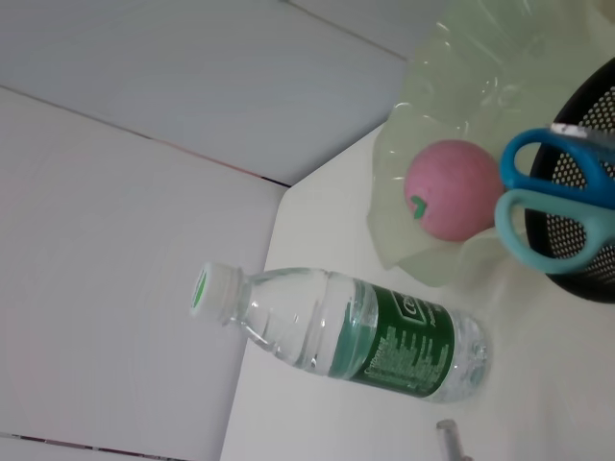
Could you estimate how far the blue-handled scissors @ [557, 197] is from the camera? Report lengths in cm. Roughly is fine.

19 cm.

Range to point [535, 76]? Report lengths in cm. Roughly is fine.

39 cm.

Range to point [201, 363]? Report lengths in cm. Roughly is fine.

78 cm.

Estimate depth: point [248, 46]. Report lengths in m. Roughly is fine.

0.53 m.

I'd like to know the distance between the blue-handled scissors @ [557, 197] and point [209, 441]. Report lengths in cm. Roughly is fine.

68 cm.

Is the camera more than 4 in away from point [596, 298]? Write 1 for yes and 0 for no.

1

